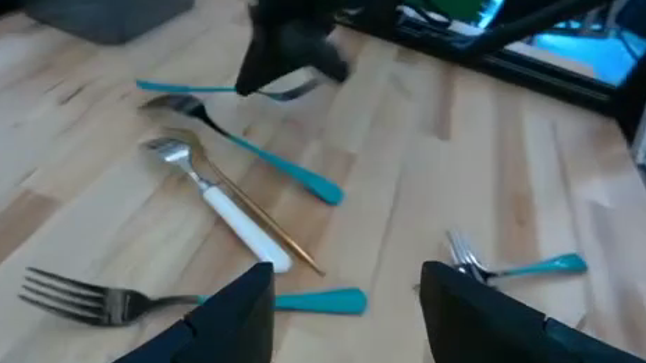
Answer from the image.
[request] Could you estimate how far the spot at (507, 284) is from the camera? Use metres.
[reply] Estimated at 0.349 metres.
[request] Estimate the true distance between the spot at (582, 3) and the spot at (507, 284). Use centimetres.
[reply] The distance is about 41.5 centimetres.
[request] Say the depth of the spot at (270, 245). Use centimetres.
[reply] Roughly 31.3 centimetres.
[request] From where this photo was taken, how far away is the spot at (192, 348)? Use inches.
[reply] Roughly 2.5 inches.
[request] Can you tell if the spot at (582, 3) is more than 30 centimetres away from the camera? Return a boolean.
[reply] True
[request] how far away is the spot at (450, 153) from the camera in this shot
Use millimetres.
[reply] Depth: 472 millimetres.
